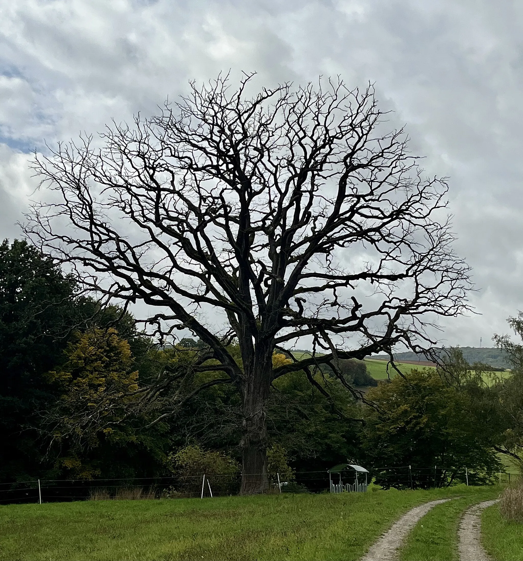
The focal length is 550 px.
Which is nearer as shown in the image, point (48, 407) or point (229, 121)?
point (229, 121)

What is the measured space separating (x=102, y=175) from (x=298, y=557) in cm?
1565

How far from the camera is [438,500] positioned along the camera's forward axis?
20.9 m

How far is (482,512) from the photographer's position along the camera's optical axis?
55.6ft

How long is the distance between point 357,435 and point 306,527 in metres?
34.3

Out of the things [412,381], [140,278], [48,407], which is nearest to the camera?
[140,278]

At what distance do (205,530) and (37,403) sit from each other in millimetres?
19848

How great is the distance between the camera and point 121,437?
107 feet

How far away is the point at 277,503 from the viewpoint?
1783 centimetres

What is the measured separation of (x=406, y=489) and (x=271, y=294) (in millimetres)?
18343

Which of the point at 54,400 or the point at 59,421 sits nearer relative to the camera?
the point at 59,421

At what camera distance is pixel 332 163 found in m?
21.6

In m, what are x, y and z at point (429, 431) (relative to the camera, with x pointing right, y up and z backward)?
(11.88, -10.67, -39.22)

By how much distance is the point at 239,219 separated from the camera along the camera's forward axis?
21.0 meters

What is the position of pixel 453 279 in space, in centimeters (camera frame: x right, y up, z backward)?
(709, 2, -2048)

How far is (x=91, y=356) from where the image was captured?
3253 centimetres

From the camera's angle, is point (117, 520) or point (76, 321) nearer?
point (117, 520)

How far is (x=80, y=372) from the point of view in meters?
32.5

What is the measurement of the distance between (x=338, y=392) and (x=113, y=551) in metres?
34.7

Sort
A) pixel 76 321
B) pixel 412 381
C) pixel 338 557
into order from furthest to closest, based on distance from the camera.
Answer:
pixel 412 381
pixel 76 321
pixel 338 557

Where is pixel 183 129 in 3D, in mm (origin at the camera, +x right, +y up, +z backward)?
(-2991, 5762, -21172)

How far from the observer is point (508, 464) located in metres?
64.0

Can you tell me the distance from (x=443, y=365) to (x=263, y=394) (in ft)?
22.3
